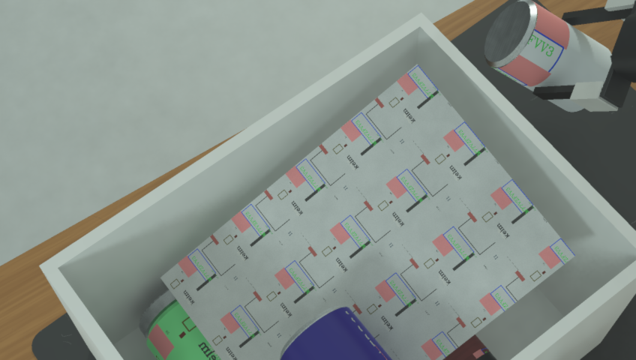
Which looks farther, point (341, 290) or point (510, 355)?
point (510, 355)

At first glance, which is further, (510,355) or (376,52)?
(510,355)

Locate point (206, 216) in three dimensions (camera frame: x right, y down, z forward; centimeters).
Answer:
(-10.0, 3.3, 100.9)

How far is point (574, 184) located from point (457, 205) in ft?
0.33

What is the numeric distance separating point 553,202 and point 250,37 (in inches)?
52.98

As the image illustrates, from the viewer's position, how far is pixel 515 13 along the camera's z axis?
108.6 centimetres

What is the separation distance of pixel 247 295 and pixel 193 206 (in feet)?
0.30

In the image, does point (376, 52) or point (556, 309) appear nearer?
point (376, 52)

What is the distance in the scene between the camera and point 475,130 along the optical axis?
102.6 cm

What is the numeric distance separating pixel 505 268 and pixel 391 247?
9.7cm

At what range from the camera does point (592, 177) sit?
117.7 cm

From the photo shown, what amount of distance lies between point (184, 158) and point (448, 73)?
1178 millimetres

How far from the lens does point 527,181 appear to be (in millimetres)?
998

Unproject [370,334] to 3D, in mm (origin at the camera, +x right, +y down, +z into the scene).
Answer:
(43, 127, 920)

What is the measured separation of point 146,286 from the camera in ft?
3.41

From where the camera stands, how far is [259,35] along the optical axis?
7.365ft

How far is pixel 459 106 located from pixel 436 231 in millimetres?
136

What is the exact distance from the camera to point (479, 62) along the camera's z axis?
1241mm

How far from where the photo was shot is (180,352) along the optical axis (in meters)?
1.01

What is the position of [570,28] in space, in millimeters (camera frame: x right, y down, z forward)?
(245, -146, 1085)

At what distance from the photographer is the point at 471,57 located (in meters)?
1.24
